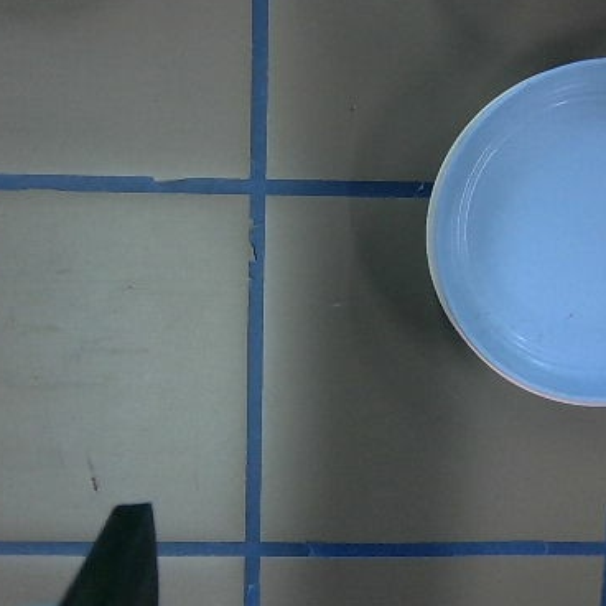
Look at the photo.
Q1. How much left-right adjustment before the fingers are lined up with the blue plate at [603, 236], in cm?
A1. right by 16.0cm

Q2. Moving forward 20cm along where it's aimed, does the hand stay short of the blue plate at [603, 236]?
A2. yep

